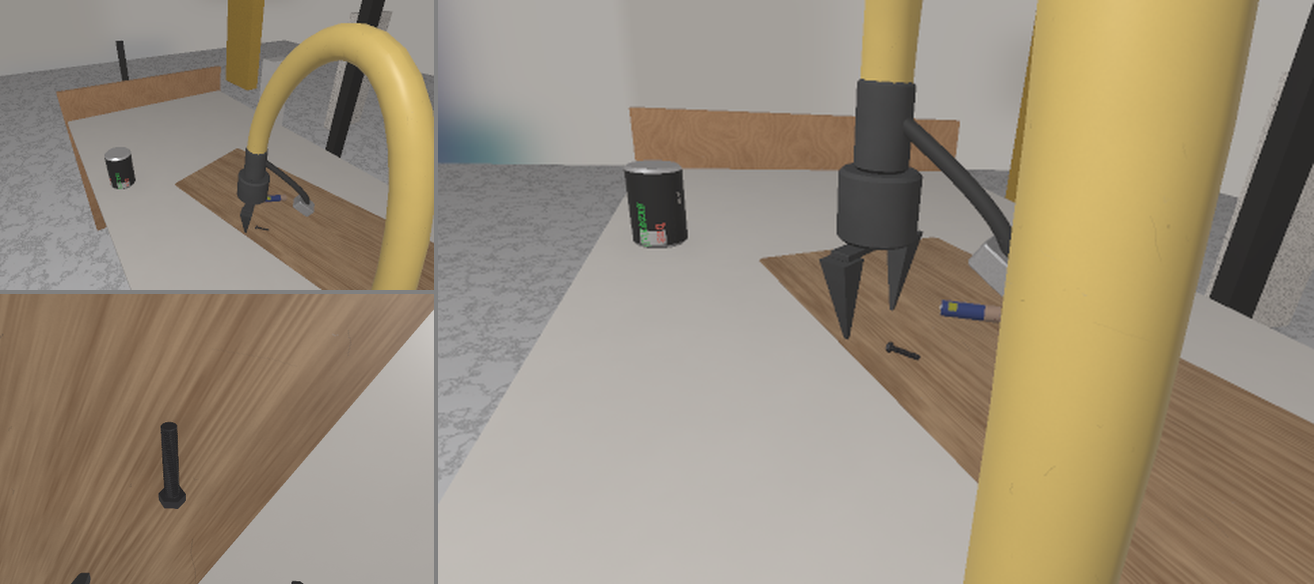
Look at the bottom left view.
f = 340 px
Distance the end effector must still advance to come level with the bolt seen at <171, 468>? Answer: 0.020 m
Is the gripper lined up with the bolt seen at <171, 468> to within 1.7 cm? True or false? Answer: false
